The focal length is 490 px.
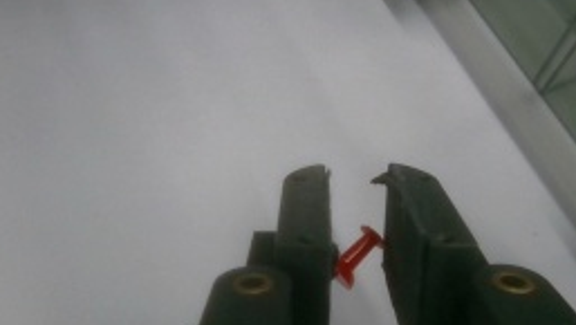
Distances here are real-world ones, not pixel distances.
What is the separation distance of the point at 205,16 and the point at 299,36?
0.04 m

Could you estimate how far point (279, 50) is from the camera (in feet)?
0.55

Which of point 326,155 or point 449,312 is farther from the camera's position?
point 326,155

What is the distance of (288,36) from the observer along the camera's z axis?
16.8cm

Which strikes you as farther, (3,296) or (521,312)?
(3,296)

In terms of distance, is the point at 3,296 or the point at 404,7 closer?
the point at 3,296

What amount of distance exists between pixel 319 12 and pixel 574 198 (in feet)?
0.34

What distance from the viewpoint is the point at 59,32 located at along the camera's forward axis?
0.577ft

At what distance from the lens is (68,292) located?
5.48 inches

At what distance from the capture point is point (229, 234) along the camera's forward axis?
0.14m

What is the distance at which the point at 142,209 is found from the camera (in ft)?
0.48

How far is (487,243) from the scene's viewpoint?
0.14m

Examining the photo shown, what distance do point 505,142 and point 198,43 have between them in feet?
0.35

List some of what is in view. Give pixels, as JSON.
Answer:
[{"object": "red pushpin", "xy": [355, 254]}]

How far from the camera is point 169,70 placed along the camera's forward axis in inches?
6.54

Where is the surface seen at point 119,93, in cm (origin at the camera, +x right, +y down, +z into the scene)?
(-5.5, -2.3, 16.4)

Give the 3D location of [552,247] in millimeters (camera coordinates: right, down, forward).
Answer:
(74, 24, 133)

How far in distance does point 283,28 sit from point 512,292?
12.8cm
